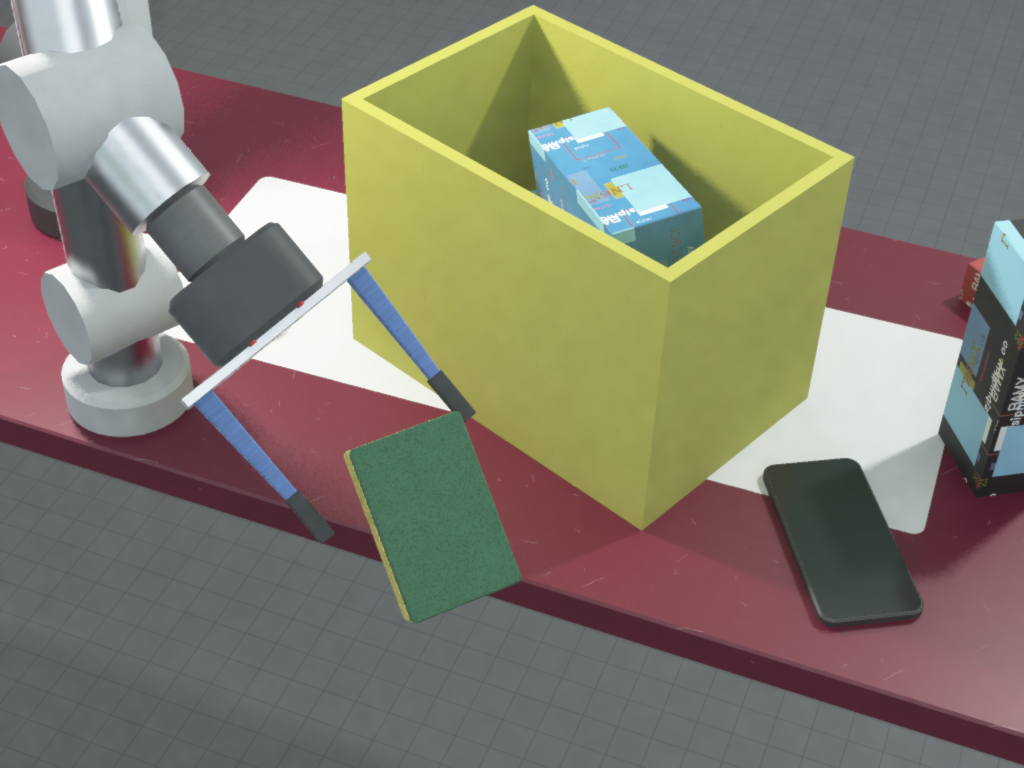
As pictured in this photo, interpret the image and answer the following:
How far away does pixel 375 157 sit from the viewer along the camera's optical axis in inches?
45.72

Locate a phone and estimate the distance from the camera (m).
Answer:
[841,543], 1.133 m

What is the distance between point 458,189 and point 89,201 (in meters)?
0.248

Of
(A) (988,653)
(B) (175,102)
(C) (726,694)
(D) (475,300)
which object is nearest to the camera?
(B) (175,102)

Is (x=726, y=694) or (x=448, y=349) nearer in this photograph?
(x=448, y=349)

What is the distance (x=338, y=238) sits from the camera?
1402 millimetres

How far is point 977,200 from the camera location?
113.22 inches

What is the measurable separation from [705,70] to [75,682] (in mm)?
1785

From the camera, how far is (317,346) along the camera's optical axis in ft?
4.239

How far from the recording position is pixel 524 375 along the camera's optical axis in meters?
1.160

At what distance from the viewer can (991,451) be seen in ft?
3.780

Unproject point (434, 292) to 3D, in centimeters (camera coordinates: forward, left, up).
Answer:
(118.9, 5.7, 6.7)

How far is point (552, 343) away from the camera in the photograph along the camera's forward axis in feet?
3.670

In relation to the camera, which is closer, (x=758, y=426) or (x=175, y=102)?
(x=175, y=102)

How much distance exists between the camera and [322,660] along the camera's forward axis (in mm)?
2056

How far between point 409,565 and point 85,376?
1.341 ft

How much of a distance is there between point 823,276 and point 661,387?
18.5cm

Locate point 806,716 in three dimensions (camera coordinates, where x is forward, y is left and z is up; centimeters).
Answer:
(201.1, -36.3, -41.0)
